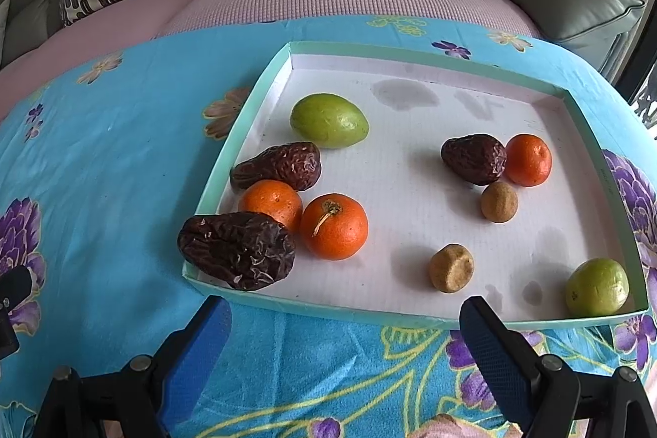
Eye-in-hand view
(1) The green fruit near (324, 119) or the tan fruit near (498, 200), which is larger in reality?
Solution: The green fruit.
(2) If the robot picked up the wrinkled brown date near (246, 249), would it need to carry it left or right to reach the tan fruit near (498, 200)?
Solution: Right.
(3) The tray near (418, 101) doesn't move. Which way, right or left, does the wrinkled brown date near (246, 249) need to travel in the image to reach it?
Solution: Right.
(4) Pick the tan fruit near (498, 200) as your reference: is the green fruit near (324, 119) to the left or to the right in the frame?
Solution: Left.
